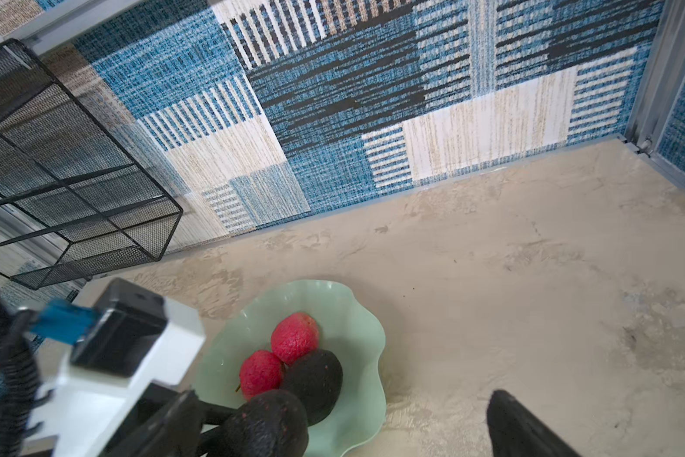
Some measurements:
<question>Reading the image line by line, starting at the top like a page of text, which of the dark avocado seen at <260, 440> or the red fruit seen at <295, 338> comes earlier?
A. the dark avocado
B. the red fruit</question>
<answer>B</answer>
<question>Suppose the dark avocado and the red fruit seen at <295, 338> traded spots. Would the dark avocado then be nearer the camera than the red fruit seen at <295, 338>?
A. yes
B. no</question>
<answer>B</answer>
